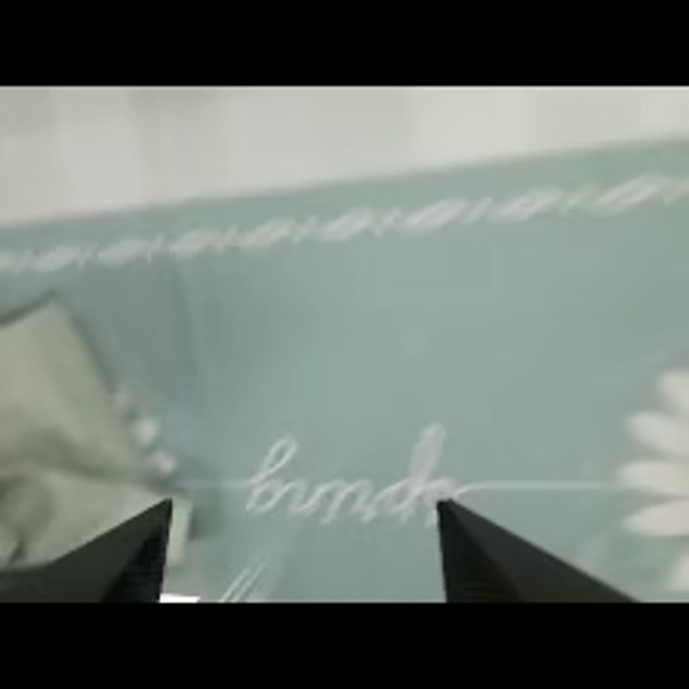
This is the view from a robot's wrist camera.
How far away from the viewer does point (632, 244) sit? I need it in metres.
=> Its depth is about 0.269 m.
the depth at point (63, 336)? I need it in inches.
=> It's about 13.9 in away.
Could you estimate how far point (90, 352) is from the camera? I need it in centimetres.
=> I'd say 35.1 cm.
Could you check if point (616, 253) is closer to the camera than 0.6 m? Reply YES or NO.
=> YES.
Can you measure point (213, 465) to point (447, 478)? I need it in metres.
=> Best guess: 0.113 m.
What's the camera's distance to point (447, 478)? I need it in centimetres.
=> Depth: 31.1 cm.
